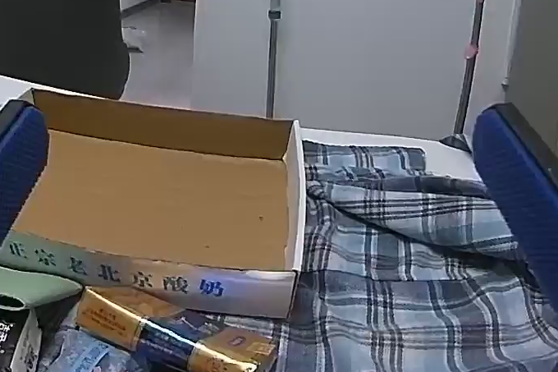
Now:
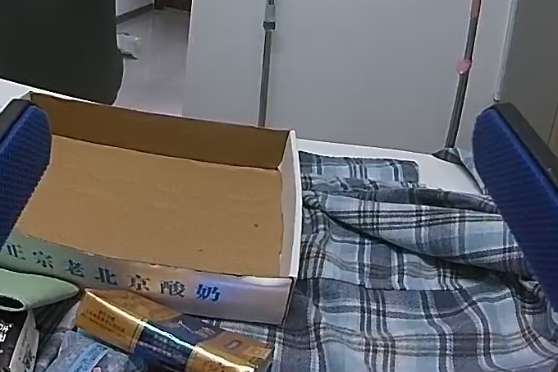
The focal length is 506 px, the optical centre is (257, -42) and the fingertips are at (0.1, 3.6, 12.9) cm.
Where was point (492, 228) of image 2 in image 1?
[500, 217]
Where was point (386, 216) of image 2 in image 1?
[393, 205]
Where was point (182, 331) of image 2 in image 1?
[184, 328]
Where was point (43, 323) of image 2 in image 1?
[46, 322]
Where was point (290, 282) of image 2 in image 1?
[294, 276]
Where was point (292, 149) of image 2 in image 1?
[296, 139]
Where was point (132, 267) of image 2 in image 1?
[135, 263]
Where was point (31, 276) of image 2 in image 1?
[33, 274]
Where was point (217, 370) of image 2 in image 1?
[220, 368]
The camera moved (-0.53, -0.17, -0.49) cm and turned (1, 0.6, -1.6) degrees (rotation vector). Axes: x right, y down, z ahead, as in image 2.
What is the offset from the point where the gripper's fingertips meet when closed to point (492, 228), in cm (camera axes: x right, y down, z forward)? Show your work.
Same point in image 1: (500, 217)
Lens distortion: too large to triangulate
Depth ≈ 27.5 cm
Right of the camera ≈ 15.7 cm
Down from the camera ≈ 18.0 cm
From the fingertips = (right, down, depth) - fingertips = (15.7, 18.0, 27.5) - (0.1, 3.6, 12.9) = (15.6, 14.4, 14.6) cm
Between the fingers? no
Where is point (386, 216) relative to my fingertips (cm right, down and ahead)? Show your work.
Same point in image 1: (393, 205)
Lens distortion: too large to triangulate
Depth ≈ 32.7 cm
Right of the camera ≈ 9.5 cm
Down from the camera ≈ 18.8 cm
From the fingertips = (right, down, depth) - fingertips = (9.5, 18.8, 32.7) - (0.1, 3.6, 12.9) = (9.4, 15.2, 19.8) cm
Between the fingers? no
